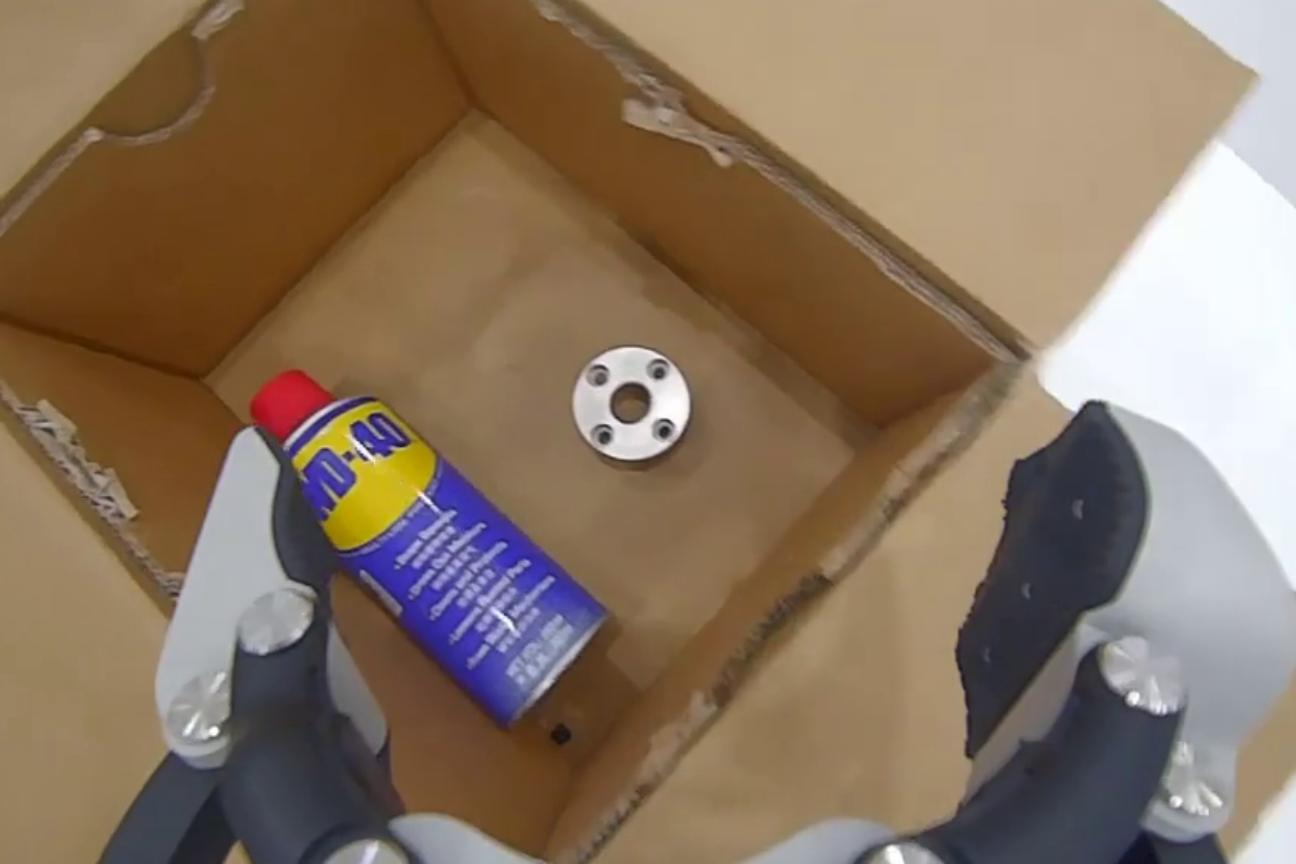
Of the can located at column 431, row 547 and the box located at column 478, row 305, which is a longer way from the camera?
the box

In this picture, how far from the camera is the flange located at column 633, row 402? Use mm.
372 mm

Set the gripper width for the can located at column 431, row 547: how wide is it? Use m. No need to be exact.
0.06 m

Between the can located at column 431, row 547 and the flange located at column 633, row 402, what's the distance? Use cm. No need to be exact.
12 cm

